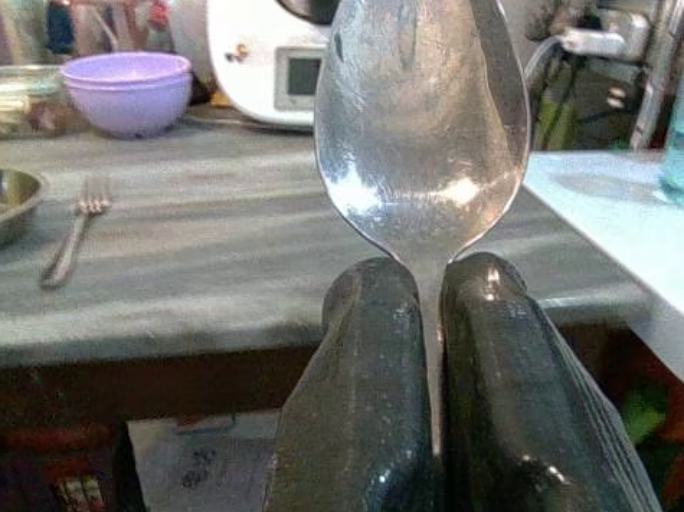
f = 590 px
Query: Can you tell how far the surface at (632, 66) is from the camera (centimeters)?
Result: The surface at (632, 66) sits about 75.1 cm away.
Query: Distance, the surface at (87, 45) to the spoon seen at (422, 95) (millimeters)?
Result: About 774 mm.
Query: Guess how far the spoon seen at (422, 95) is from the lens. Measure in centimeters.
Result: Around 12.0 cm.
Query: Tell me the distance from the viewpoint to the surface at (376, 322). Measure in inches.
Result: The camera is 3.0 in from the surface at (376, 322).
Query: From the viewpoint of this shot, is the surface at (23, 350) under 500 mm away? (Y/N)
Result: Y
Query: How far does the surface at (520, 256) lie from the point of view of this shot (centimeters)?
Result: The camera is 43.9 cm from the surface at (520, 256).
